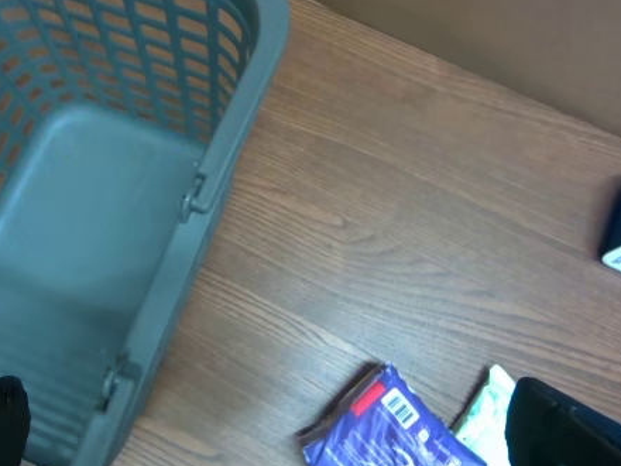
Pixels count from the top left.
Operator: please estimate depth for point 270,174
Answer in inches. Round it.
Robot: 21 in, roughly.
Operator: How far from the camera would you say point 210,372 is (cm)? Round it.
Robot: Somewhere near 48 cm.
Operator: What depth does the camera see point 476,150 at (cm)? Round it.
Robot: I'd say 58 cm.
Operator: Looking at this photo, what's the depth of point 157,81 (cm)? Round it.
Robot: 41 cm or so.
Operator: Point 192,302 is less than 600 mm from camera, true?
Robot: Yep
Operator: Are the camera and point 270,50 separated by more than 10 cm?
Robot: Yep
